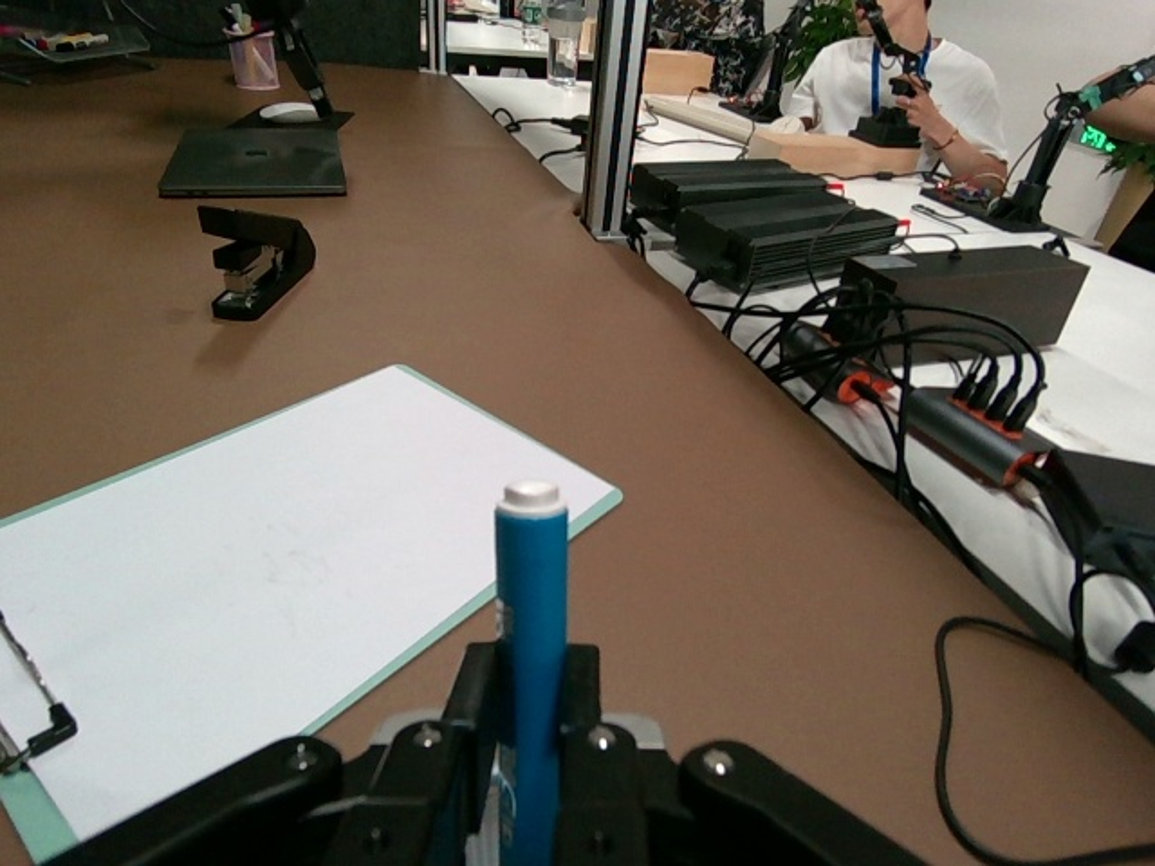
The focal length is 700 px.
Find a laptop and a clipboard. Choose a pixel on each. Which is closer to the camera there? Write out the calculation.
Laptop: pixel (222, 163), depth ≈ 91.0 cm
Clipboard: pixel (213, 596), depth ≈ 33.7 cm
Depths: 33.7 < 91.0
Closer to the camera: clipboard
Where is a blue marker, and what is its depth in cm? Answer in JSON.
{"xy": [531, 522], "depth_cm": 14.6}
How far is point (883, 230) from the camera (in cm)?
81.2
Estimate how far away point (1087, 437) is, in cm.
56.0
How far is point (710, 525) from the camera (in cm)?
41.6
